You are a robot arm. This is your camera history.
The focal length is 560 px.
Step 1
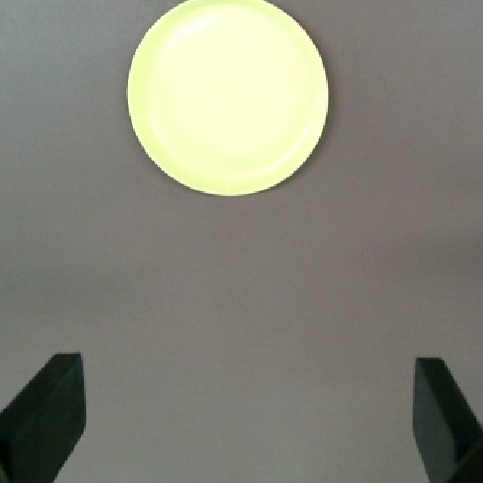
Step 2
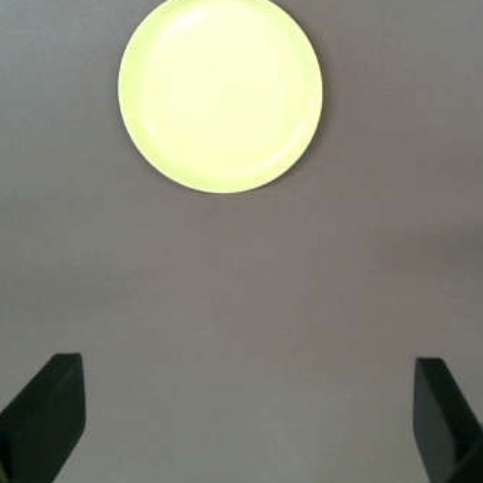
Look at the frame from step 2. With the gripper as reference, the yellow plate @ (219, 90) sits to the left.
